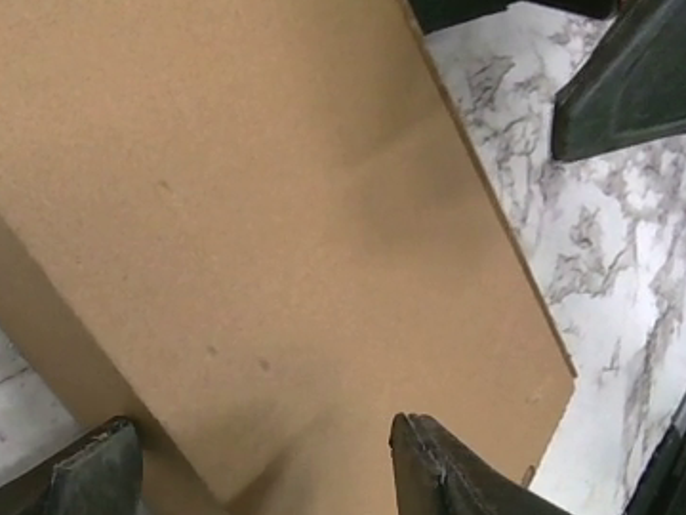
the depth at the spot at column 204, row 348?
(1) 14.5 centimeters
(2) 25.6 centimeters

1

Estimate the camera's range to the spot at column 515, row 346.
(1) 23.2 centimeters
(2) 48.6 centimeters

1

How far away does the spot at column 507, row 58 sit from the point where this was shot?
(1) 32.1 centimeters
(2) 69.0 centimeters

1

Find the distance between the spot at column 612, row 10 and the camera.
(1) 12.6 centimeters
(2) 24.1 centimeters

2

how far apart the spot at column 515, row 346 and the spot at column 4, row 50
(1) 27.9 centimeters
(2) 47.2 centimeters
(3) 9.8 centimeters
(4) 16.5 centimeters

4

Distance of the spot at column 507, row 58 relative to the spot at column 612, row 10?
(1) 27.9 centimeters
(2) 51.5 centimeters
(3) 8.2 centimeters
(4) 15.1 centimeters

3

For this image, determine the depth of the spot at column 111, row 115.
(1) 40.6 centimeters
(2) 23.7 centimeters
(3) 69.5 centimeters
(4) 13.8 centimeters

4

